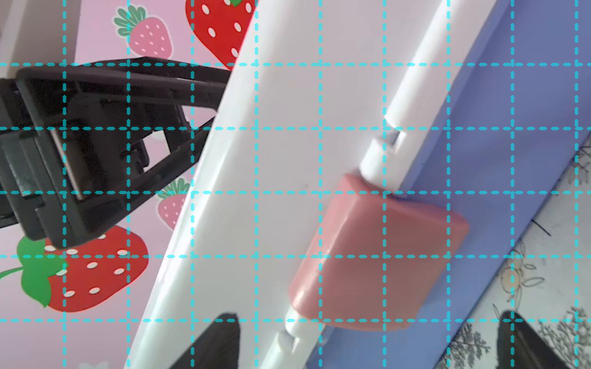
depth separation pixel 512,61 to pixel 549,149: 2.3 cm
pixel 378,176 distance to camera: 10.8 cm
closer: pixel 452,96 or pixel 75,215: Pixel 452,96
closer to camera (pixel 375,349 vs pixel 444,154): Pixel 444,154
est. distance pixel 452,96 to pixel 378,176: 3.1 cm
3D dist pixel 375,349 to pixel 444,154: 9.0 cm
